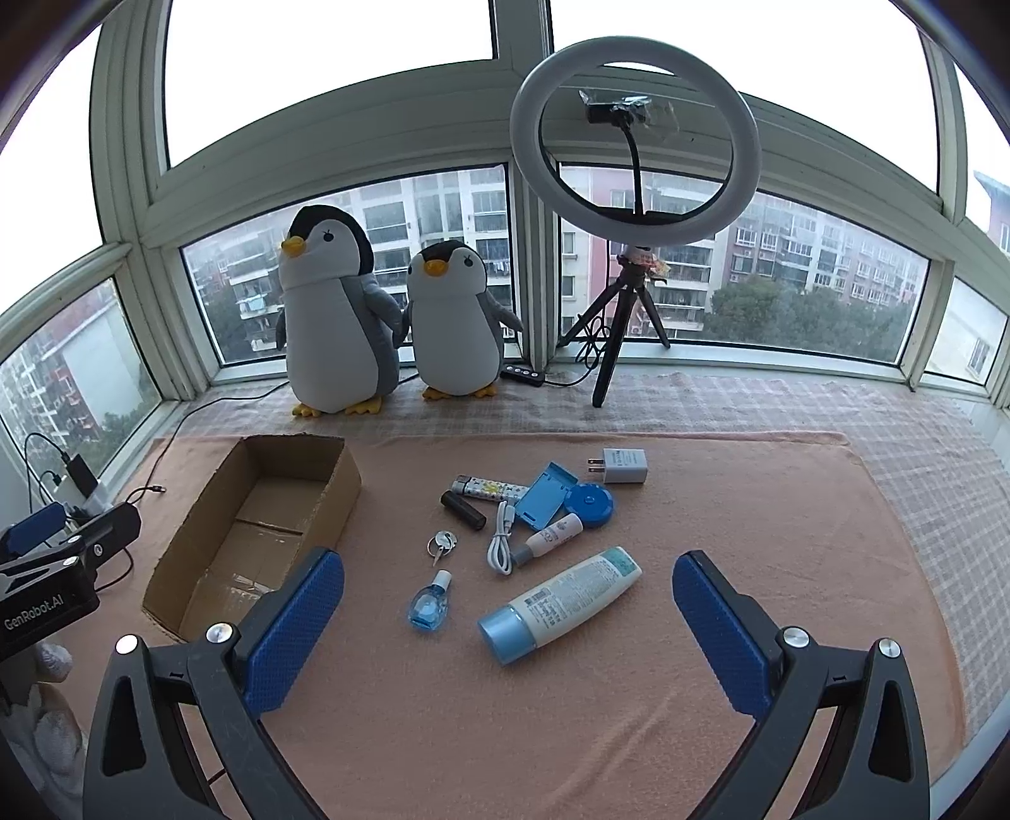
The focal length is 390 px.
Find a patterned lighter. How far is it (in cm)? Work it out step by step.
Location: (490, 486)
Edge pixels: (452, 484), (522, 496)
Size in pixels = √((522 − 452)² + (496 − 484)²) = 71 px
True size ≈ 7.6 cm
Distance = focal length × true size / size in pixels = 390 × 7.6 / 71 = 41.7 cm
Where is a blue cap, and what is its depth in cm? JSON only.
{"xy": [507, 635], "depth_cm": 26.3}
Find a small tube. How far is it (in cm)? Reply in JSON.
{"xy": [548, 539], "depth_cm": 34.1}
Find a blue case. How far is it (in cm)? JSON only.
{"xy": [545, 496], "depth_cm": 39.1}
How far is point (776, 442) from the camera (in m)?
0.436
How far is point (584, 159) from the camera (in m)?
0.407
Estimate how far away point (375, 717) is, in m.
0.234
